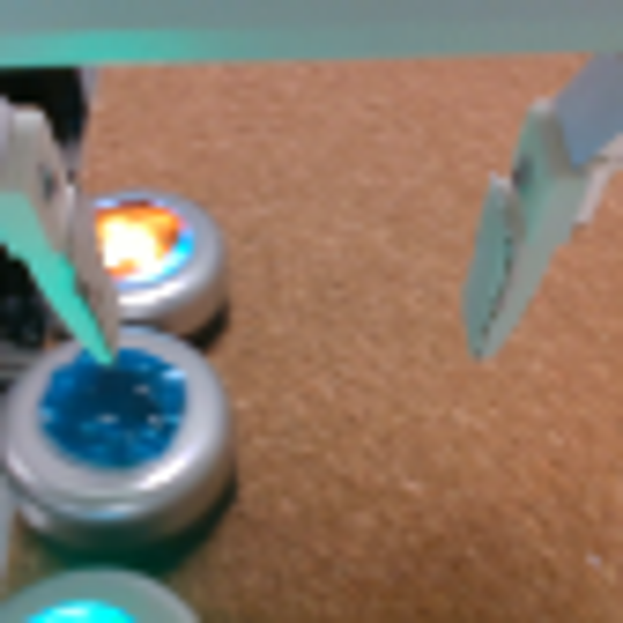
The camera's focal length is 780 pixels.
how far away is the red-orange cap at (152, 255) from the camera in this shot
(in centimetres)
Answer:
27.9
how far away is point (25, 522) from the camera in this shot
(in centimetres)
Answer:
25.2
how far away is the blue light switch at (114, 411) from the camera in this shot
(in centimetres)
Answer:
23.3
how far away is point (203, 508) from the camera in this shot
(in centimetres)
Answer:
23.7
how far away is point (307, 515) from the camera in this shot
(in centimetres)
Answer:
25.7
how far away is point (33, 552) from the camera in this shot
(in centimetres)
Answer:
24.5
distance from point (248, 233) to the blue light switch at (114, 411)? (in centimetres)
Answer:
13.7
